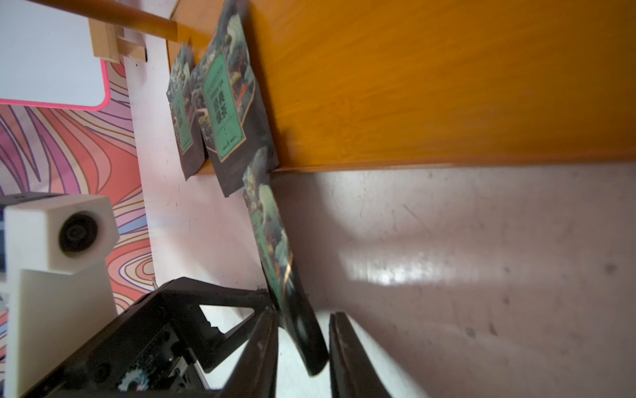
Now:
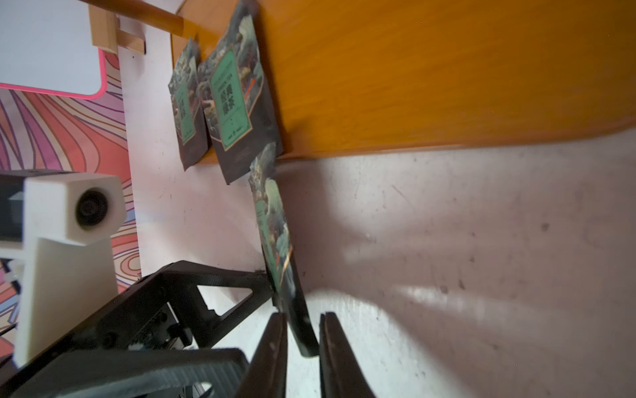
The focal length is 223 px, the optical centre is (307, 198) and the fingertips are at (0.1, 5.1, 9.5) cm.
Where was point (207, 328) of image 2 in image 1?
[209, 348]
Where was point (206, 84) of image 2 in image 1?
[198, 91]
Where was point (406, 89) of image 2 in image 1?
[416, 93]
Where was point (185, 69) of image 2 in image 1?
[180, 75]
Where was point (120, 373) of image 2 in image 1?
out of view
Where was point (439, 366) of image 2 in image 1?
out of view
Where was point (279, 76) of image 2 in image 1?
[272, 80]
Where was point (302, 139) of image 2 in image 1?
[299, 150]
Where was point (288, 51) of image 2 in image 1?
[279, 52]
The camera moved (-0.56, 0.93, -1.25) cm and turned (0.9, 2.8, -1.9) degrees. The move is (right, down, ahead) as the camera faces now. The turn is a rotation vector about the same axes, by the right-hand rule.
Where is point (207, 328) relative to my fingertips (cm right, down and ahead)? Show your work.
Match in image 1: (209, 348)
Lens distortion: small
Without the rotation = (209, 348) rotated by (-0.9, -2.8, 1.9) degrees = (189, 353)
Parallax in y = 353 - 328 = 25 px
Pixels from centre = 353 - 198 = 155 px
Depth = (focal length · move down - pixels from centre · move ahead) / parallax = (223 · 0.93 - 155 · (-1.25)) / 25 = (207.39 - (-193.75)) / 25 = 401.14 / 25 = 16.0 cm
Right of the camera ≈ -7.2 cm
Down from the camera ≈ 8.7 cm
Offset = (right, down, depth) - fingertips = (-7.2, 8.7, 16.0) - (0.1, 5.1, 9.5) = (-7.3, 3.6, 6.5) cm
Between the fingers? no
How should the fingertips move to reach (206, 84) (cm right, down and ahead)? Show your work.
Match in image 1: (198, 91)
Lens distortion: small
Without the rotation = (198, 91) rotated by (-0.9, -2.8, 1.9) degrees = (189, 89)
Parallax in x = 189 - 206 = -17 px
Pixels from centre = 189 - 307 = -118 px
Depth = (focal length · move right - pixels from centre · move ahead) / parallax = (223 · (-0.56) - (-118) · (-1.25)) / (-17) = (-124.88 - 147.5) / (-17) = -272.38 / (-17) = 16.0 cm
Right of the camera ≈ -7.3 cm
Down from the camera ≈ -7.7 cm
Offset = (right, down, depth) - fingertips = (-7.3, -7.7, 16.0) - (0.1, 5.1, 9.5) = (-7.4, -12.8, 6.5) cm
Between the fingers? no
